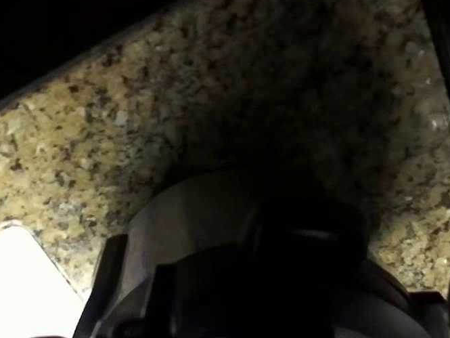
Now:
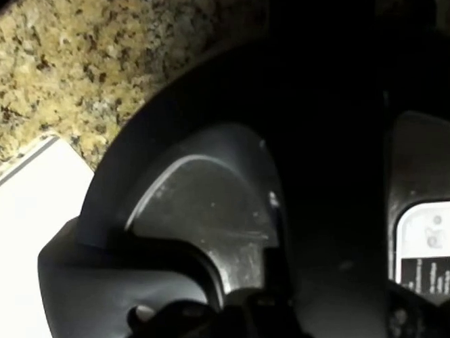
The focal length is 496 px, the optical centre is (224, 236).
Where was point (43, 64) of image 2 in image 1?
[17, 166]
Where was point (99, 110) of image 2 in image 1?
[64, 210]
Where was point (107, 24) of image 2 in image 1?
[83, 141]
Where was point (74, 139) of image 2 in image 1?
[37, 231]
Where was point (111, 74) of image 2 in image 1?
[80, 182]
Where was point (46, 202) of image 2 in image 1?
out of view
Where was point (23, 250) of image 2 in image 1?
out of view
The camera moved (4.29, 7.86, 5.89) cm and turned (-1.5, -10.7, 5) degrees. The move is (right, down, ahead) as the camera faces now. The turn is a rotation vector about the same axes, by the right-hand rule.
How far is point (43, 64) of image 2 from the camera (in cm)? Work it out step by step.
In image 1: (17, 166)
Lens distortion: small
Without the rotation = (17, 166) rotated by (1.5, 10.7, -5) degrees = (113, 171)
Shift in y = 171 − 64 = 107 px
Pixels from centre = 171 − 236 = -65 px
Depth = (focal length × move down − pixels from centre × move ahead) ÷ shift = (496 × 7.86 − (-65) × 5.89) ÷ 107 = (3898.56 − (-382.85)) ÷ 107 = 4281.41 ÷ 107 = 40.0 cm
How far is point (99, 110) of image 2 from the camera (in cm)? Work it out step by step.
In image 1: (64, 210)
Lens distortion: small
Without the rotation = (64, 210) rotated by (1.5, 10.7, -5) degrees = (159, 208)
Shift in y = 208 − 110 = 98 px
Pixels from centre = 208 − 236 = -28 px
Depth = (focal length × move down − pixels from centre × move ahead) ÷ shift = (496 × 7.86 − (-28) × 5.89) ÷ 98 = (3898.56 − (-164.92)) ÷ 98 = 4063.48 ÷ 98 = 41.5 cm
